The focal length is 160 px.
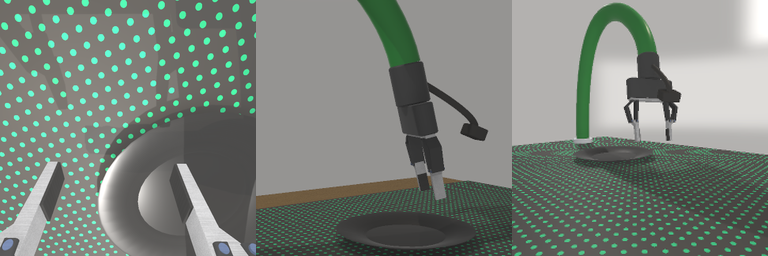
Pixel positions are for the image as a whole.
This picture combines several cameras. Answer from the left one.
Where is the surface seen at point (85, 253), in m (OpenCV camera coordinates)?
(-0.068, 0.197, 0.249)

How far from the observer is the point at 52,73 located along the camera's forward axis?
5.91 inches

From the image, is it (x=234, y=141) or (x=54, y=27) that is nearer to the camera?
(x=54, y=27)

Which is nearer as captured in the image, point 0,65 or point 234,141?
point 0,65

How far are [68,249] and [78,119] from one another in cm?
21.4

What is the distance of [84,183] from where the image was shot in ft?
0.656

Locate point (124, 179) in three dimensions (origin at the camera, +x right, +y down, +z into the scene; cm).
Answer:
(-0.5, 6.1, 18.7)

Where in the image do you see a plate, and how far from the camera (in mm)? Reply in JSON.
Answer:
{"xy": [221, 169], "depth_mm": 202}

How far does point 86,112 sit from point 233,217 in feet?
0.802

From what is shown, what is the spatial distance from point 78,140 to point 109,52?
0.098 meters

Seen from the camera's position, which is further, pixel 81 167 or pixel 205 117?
pixel 81 167

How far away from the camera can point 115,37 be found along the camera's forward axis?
144mm

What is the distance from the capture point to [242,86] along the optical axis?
17.0 centimetres

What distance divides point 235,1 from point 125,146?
16.6 centimetres

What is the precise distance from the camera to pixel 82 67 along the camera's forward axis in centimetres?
15.1

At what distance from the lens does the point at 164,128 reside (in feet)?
0.533

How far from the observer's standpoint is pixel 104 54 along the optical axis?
0.148 metres

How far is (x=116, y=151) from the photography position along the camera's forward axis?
18.6cm
